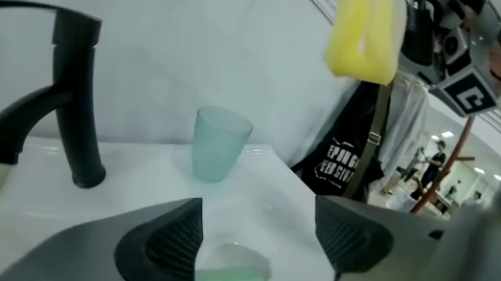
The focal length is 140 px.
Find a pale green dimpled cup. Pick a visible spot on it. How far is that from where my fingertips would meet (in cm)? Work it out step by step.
Where the fingertips would meet: at (267, 192), depth ≈ 11.0 cm
Pale green dimpled cup: at (221, 134), depth ≈ 17.2 cm
Forward = object depth − fingertip depth = 17.2 − 11.0 = 6.2 cm
Right of the fingertips ≈ -5.2 cm
Down from the fingertips ≈ -4.3 cm
Total distance = √(forward² + right² + down²) = √(6.2² + (-5.2)² + (-4.3)²) = 9.2 cm
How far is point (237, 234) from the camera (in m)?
0.156
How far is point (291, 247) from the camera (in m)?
0.157
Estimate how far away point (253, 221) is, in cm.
18.2
